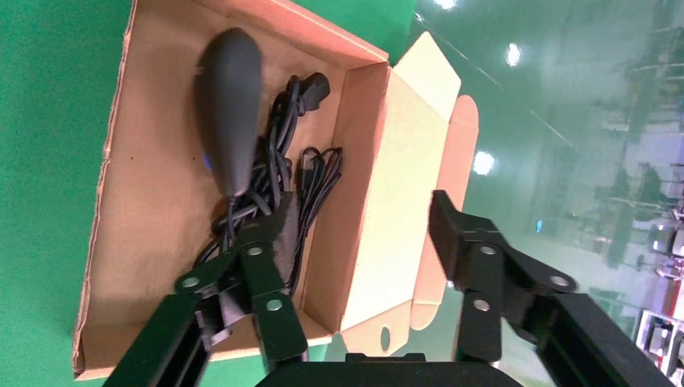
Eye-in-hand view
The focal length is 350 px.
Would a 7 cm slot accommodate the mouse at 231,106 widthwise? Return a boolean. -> True
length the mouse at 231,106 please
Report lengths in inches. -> 4 in
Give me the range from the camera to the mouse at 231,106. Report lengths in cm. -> 23 cm
